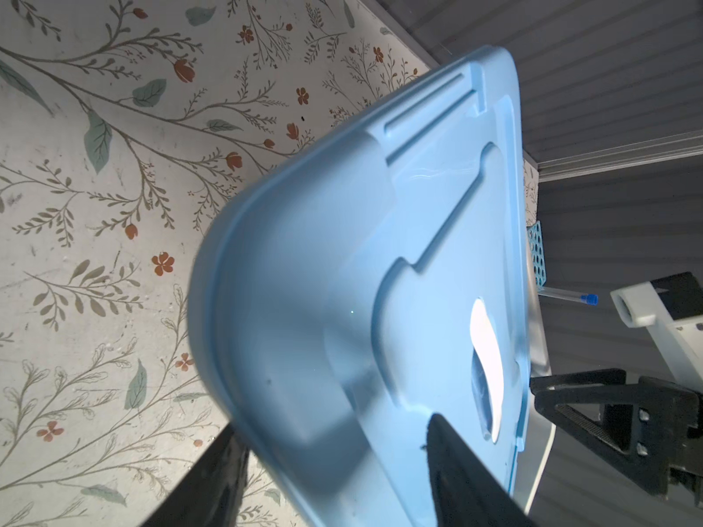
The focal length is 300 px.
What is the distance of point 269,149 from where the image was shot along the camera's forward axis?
29.2 cm

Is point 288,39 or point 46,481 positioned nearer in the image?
point 46,481

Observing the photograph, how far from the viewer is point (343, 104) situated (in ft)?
1.165

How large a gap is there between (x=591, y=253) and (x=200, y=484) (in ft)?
3.089

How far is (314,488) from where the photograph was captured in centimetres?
8.0

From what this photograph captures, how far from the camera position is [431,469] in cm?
9.2

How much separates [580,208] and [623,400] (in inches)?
28.65

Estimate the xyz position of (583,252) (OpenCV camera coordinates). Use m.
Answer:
(0.582, -0.025, 0.778)

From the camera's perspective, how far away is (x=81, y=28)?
0.195m

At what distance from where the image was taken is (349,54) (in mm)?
360

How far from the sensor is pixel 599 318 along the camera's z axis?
2.427 ft

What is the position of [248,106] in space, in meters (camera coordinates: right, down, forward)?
(-0.098, -0.140, 0.276)

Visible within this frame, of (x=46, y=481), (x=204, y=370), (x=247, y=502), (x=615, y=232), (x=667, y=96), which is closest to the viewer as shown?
(x=204, y=370)

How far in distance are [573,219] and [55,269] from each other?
99.5 centimetres

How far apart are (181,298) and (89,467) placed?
4.91 inches

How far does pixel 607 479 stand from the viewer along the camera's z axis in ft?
2.285

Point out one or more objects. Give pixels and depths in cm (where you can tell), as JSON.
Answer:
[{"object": "lid", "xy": [347, 250]}, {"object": "blue-capped test tube", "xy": [566, 294], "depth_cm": 51.7}]

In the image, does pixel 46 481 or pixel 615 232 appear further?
pixel 615 232
